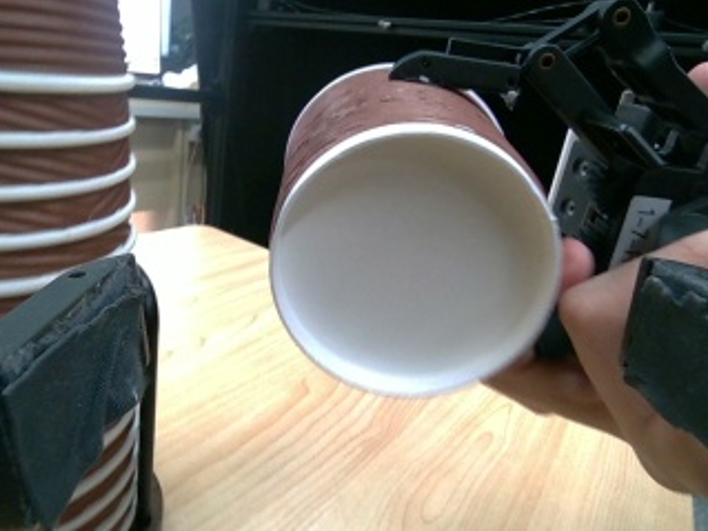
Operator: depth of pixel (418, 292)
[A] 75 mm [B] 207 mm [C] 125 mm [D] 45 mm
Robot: [C] 125 mm
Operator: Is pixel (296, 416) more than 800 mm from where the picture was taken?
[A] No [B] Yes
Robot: [A] No
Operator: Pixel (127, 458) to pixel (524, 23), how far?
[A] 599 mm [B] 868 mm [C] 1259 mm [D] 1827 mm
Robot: [C] 1259 mm
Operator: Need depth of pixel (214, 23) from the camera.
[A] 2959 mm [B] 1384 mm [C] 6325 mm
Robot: [B] 1384 mm
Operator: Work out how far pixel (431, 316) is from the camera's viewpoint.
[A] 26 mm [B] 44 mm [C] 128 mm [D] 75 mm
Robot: [C] 128 mm
